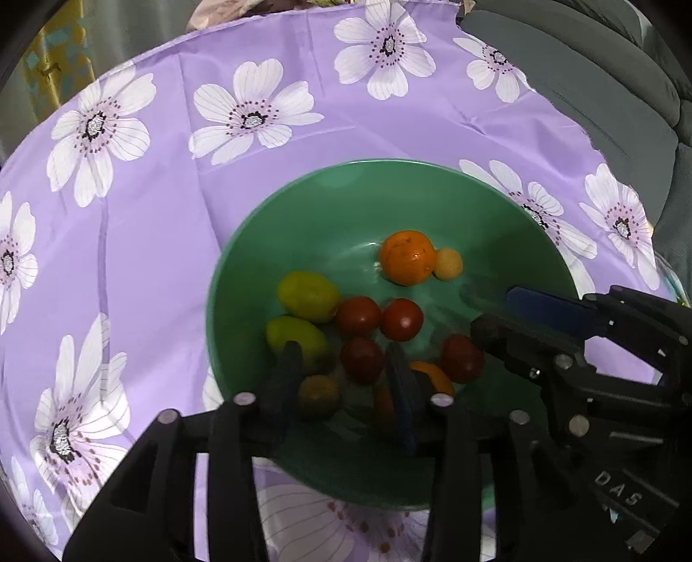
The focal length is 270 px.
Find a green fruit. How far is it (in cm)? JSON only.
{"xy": [308, 295], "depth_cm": 17.2}
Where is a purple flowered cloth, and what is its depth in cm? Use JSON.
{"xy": [126, 196], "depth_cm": 28.7}
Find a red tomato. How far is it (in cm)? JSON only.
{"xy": [361, 356], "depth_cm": 15.2}
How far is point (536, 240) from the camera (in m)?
0.143
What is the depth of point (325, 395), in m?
0.141
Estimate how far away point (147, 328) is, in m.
0.176
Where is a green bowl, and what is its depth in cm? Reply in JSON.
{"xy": [328, 223], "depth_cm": 19.3}
